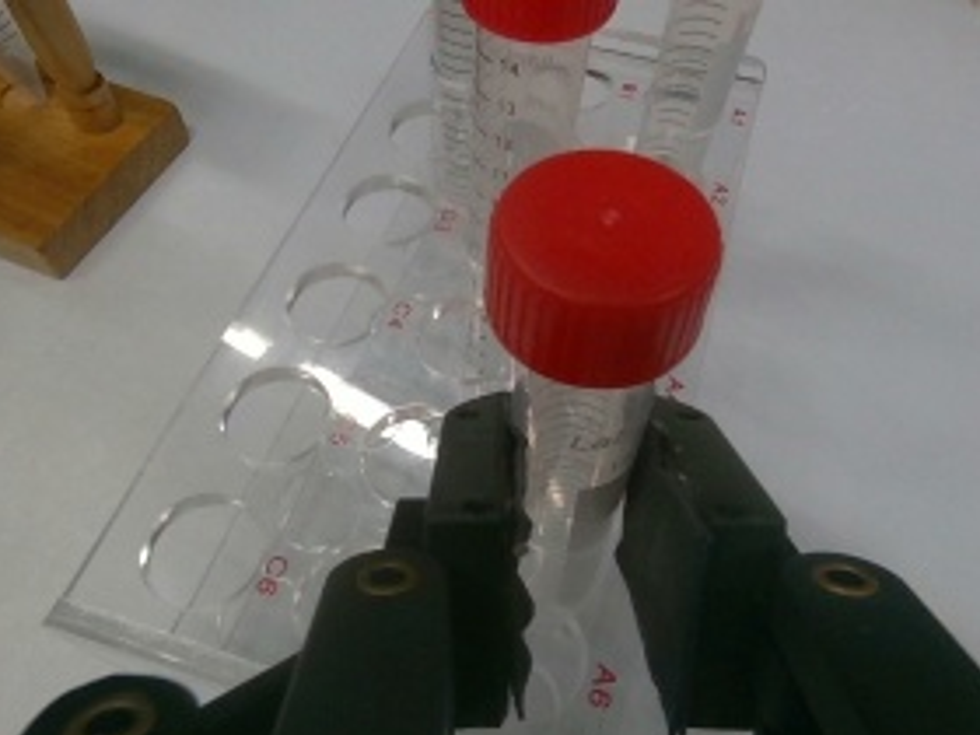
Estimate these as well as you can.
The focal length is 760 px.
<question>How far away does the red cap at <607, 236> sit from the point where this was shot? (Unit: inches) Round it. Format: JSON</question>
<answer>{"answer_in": 2}</answer>
